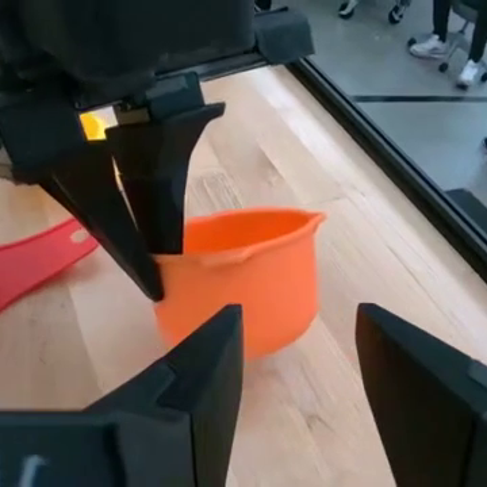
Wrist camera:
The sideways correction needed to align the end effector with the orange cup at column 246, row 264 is 0.6 inches to the left.
